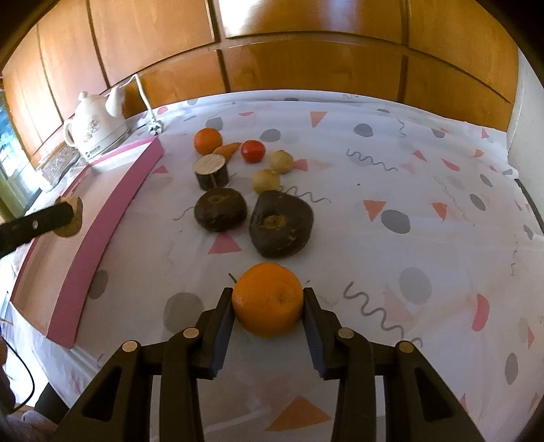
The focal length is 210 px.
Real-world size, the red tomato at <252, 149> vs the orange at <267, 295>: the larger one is the orange.
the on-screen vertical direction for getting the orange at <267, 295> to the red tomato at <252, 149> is up
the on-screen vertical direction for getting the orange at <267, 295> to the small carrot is up
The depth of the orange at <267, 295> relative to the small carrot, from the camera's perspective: closer.
